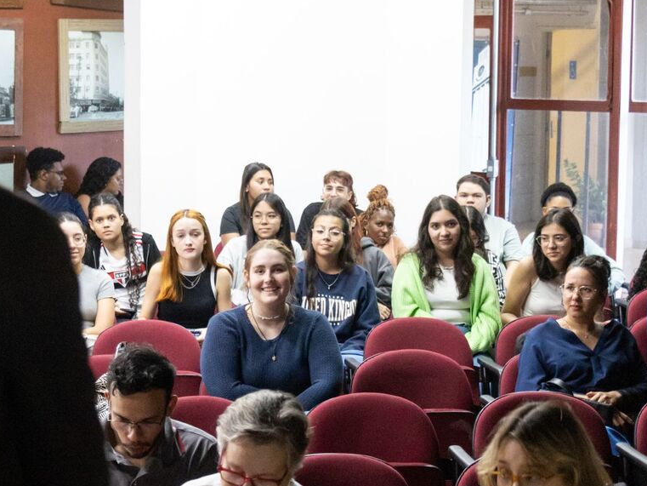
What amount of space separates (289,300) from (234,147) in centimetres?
390

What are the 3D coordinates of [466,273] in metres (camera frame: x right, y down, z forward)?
(0.69, 0.15, 6.21)

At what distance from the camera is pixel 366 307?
5.96 metres

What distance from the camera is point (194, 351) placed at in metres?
5.36

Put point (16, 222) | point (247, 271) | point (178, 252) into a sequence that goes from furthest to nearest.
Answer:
point (178, 252), point (247, 271), point (16, 222)

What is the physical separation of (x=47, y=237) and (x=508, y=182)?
8.96 meters

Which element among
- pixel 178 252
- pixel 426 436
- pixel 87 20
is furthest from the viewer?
pixel 87 20

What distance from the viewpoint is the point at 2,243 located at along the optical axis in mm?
999

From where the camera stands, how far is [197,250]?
244 inches

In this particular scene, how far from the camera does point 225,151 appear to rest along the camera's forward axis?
862 cm

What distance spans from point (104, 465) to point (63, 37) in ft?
28.4

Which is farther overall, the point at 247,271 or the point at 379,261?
the point at 379,261

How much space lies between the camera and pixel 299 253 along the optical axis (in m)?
7.01

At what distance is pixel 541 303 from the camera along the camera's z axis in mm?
6206

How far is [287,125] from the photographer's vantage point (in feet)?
29.0

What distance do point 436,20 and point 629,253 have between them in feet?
7.18

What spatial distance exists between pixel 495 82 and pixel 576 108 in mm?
652

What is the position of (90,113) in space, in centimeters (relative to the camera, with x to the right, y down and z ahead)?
(-179, -99, 970)

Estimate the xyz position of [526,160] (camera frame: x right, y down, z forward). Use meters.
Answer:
(1.54, -0.63, 9.79)

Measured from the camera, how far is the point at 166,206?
8324 mm

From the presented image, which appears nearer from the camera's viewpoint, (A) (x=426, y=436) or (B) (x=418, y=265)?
(A) (x=426, y=436)

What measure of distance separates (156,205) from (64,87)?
1.71 metres

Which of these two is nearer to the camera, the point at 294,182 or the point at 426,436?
the point at 426,436
